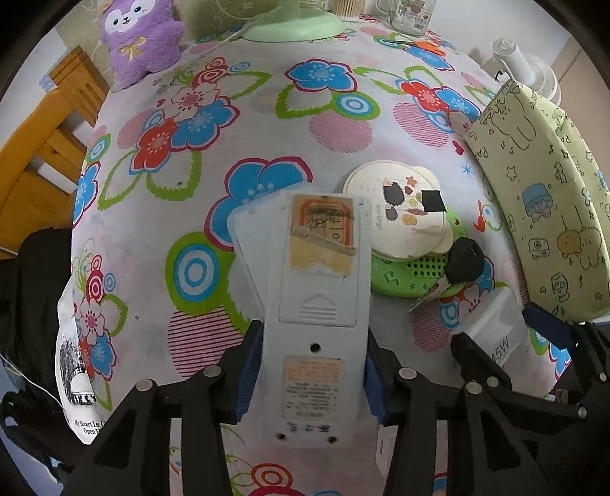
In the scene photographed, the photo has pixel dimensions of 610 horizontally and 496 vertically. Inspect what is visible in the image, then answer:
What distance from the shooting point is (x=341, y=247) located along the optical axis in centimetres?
10.1

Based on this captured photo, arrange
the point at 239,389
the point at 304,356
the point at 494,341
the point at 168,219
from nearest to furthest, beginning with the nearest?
the point at 239,389
the point at 304,356
the point at 494,341
the point at 168,219

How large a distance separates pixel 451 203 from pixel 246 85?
0.241 metres

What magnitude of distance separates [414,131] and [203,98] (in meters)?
0.226

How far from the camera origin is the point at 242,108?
0.186 metres

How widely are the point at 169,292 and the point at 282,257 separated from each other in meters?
0.103

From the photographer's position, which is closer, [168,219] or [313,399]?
[313,399]

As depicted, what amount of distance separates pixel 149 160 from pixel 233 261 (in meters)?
0.147

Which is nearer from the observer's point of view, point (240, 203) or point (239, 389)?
point (239, 389)

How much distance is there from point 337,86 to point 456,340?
0.256 meters

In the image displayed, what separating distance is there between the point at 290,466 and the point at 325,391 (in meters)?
0.097

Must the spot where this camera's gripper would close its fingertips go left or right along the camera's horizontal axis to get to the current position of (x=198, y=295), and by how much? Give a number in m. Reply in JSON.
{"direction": "left", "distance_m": 0.074}

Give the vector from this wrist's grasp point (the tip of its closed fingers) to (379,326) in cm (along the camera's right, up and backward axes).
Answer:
(4.7, -0.4, -1.3)

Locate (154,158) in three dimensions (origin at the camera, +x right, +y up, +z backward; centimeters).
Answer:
(-14.9, 10.5, -17.4)

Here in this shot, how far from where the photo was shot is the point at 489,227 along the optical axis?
0.525ft

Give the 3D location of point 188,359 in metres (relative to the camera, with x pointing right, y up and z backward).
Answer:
(-0.082, -0.064, -0.138)

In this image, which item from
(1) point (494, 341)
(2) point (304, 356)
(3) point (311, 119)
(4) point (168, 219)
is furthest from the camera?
(3) point (311, 119)

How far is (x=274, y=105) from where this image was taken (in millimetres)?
185

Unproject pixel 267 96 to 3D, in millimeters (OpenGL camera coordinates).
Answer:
(-41, 172, -189)

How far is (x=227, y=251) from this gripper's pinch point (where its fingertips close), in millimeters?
75

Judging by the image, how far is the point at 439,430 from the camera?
4.95 inches

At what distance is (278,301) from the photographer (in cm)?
9.8

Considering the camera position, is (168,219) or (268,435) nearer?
(268,435)

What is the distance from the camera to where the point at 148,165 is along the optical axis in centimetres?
17.3

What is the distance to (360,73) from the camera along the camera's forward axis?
0.659 feet

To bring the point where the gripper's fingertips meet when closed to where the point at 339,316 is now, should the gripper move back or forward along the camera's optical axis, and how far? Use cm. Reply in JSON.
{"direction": "back", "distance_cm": 3.4}

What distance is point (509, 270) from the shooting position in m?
0.152
